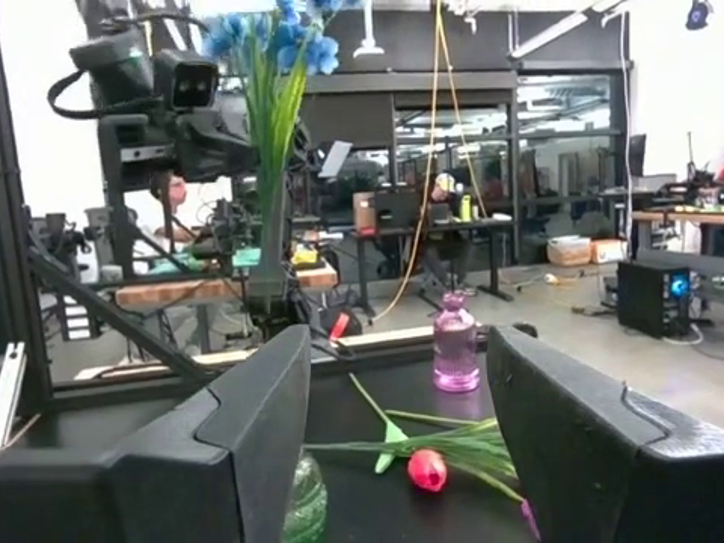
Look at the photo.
From the camera, how far is the point at 201,377? -> about 0.75 metres
Of the point at 299,332 and the point at 714,349, which sits deeper in the scene? -> the point at 714,349
Give the depth of the point at 264,436 relative to the camera. -> about 0.07 metres
Is the distance from the camera to the point at 668,217 greater than the distance to the point at 448,211? Yes or no? -> no
